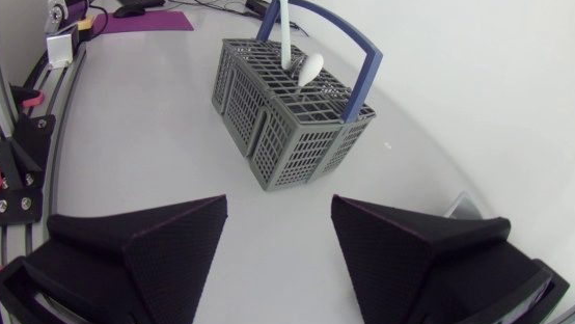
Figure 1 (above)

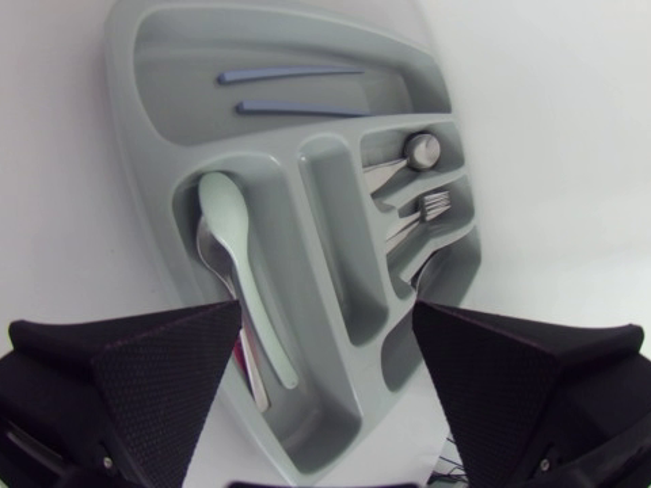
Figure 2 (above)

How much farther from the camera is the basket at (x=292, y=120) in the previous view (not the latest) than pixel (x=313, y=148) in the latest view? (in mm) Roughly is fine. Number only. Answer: 73
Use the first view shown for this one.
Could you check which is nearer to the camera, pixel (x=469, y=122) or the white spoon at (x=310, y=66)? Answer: white spoon at (x=310, y=66)
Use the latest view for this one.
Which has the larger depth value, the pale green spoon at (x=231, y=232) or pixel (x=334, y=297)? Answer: pixel (x=334, y=297)
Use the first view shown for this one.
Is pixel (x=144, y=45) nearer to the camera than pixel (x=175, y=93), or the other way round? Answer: pixel (x=175, y=93)
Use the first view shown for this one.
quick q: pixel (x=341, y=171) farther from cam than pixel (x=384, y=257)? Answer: Yes.
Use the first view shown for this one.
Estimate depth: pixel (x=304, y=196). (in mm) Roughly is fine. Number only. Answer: 327
